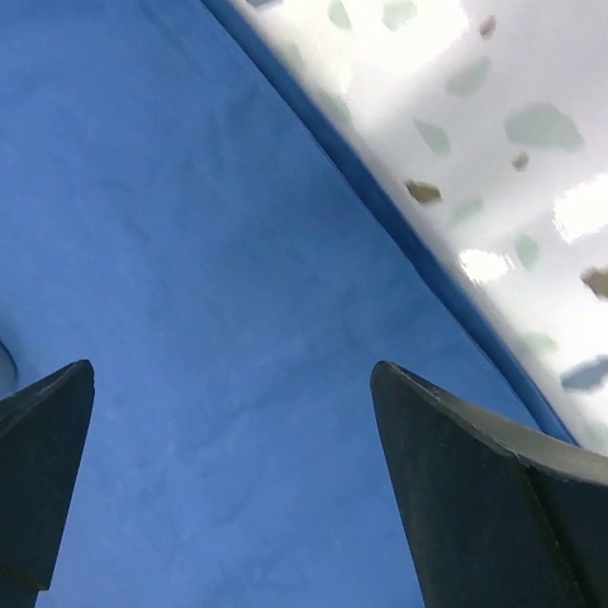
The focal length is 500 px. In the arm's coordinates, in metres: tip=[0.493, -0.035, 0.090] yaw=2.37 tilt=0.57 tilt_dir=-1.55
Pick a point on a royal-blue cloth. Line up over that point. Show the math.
Royal-blue cloth: pixel (93, 161)
Going straight down, the gripper lands at: (305, 281)
Gap right in the picture ≈ -0.099 m
Gap up in the picture ≈ 0.042 m
Picture right, in the arm's axes = (cos(yaw), sin(yaw)) = (cos(2.37), sin(2.37)) = (-0.717, 0.697)
Picture up, in the arm's axes = (-sin(yaw), cos(yaw)) = (-0.697, -0.717)
Move = gap right × picture right + gap up × picture up = -0.099 × (-0.717, 0.697) + 0.042 × (-0.697, -0.717) = (0.042, -0.099) m
New position = tip + move = (0.493, -0.035) + (0.042, -0.099) = (0.535, -0.134) m
Distance to move = √(0.042² + (-0.099)²) = 0.108 m
Lined up before moving (within 0.02 m)? 0.108 ≥ 0.02, so no
